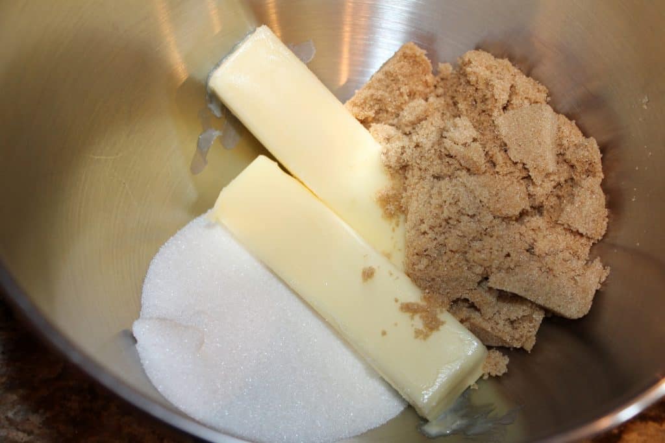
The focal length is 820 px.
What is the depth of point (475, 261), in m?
0.303
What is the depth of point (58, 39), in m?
0.291
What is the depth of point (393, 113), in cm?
33.9
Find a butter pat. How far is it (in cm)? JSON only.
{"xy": [348, 285], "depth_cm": 30.3}
